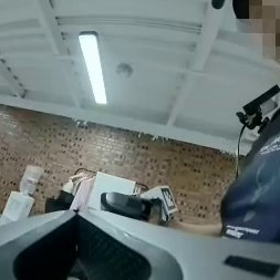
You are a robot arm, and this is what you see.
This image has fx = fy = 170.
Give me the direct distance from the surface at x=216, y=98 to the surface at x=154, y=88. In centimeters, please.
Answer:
94.7 cm.
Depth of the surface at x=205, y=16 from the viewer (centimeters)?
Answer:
153.7 cm.
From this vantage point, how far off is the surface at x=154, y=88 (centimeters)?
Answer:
266.5 cm.
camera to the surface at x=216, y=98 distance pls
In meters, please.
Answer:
2.593 m.
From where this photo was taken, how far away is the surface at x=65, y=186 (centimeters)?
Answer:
217.3 cm.
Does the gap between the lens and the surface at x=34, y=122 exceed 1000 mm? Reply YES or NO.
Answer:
YES.
